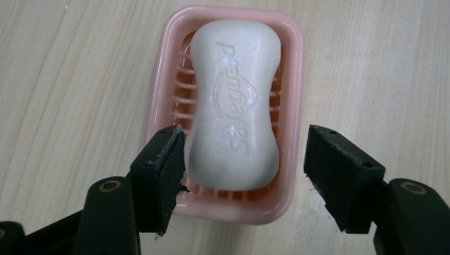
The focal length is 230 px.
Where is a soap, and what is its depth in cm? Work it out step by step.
Position in the image: (234, 106)
Edge pixels: (231, 190), (234, 20)
Size in pixels = √((234 - 231)² + (190 - 20)²) = 170 px
True size ≈ 8.9 cm
Distance = focal length · true size / size in pixels = 230 · 8.9 / 170 = 12.0 cm
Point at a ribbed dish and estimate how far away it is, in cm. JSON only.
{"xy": [294, 106], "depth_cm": 12.8}
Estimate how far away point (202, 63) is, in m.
0.120
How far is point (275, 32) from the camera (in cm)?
13.7
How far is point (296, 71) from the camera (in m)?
0.131
